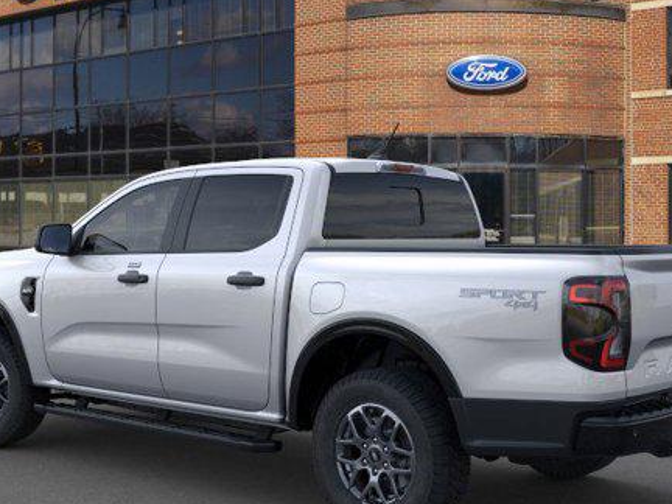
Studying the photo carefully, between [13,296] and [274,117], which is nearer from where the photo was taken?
[13,296]

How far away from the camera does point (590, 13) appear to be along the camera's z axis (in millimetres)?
23836

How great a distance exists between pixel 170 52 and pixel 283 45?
412 cm

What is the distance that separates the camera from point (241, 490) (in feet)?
20.9

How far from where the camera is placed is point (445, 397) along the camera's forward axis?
17.1 ft

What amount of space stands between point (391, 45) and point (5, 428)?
60.2 feet

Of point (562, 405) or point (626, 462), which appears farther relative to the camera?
point (626, 462)

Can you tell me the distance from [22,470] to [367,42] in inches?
749

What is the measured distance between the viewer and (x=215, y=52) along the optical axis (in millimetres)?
28199

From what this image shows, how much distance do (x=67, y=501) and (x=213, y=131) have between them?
2271 centimetres

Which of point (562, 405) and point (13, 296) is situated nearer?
point (562, 405)

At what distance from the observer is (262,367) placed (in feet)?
19.1

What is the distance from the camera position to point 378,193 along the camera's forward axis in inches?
250

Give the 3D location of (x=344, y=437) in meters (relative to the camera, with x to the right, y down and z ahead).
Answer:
(0.04, 0.92, 5.41)

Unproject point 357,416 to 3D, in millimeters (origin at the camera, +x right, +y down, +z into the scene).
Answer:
(104, 808, 5372)

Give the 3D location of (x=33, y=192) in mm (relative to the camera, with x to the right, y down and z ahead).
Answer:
(-9236, -1831, 33400)

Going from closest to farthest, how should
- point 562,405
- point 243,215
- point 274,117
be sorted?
1. point 562,405
2. point 243,215
3. point 274,117

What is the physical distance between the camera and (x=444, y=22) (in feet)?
78.3

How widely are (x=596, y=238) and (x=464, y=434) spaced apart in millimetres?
19844

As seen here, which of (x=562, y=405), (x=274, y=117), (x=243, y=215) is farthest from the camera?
(x=274, y=117)

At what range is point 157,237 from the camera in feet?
21.6

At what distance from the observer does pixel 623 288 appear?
15.4 ft

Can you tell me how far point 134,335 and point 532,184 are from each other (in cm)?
1829
